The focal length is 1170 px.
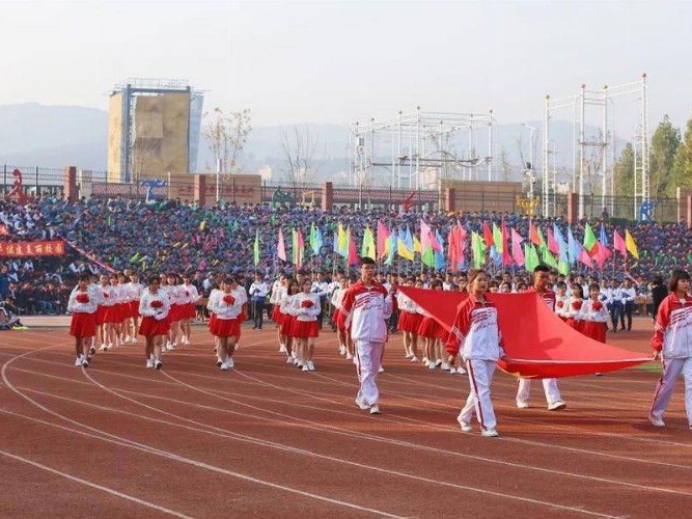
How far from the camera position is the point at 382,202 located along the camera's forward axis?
68.2 meters

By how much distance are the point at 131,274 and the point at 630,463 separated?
58.6ft

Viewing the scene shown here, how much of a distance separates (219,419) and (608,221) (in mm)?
47339

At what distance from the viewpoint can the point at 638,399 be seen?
17.9 metres

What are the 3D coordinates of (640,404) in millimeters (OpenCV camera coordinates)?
(4329, 2126, 17120)

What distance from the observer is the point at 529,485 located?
409 inches

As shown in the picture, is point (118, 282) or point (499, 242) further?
point (499, 242)

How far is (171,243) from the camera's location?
45.9 metres

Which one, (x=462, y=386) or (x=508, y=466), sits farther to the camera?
(x=462, y=386)

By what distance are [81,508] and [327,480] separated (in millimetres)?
2309

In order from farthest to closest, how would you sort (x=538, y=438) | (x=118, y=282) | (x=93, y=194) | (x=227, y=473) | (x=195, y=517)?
(x=93, y=194) > (x=118, y=282) > (x=538, y=438) > (x=227, y=473) > (x=195, y=517)

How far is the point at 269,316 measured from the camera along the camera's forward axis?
4120cm

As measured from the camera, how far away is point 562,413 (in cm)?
1580

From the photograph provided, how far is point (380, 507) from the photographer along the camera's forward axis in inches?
370

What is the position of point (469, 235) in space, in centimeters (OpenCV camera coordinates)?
(547, -108, 5169)

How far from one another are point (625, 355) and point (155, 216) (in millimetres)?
33957

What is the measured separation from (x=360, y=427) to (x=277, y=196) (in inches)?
2022

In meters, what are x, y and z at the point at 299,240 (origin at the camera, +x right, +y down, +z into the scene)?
(-1.67, -0.69, 41.70)

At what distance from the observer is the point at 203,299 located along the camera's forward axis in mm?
37585

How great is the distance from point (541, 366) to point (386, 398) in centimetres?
310

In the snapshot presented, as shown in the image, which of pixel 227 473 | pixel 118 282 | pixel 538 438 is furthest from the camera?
pixel 118 282

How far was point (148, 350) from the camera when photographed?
22331 millimetres

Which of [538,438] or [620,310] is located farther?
[620,310]
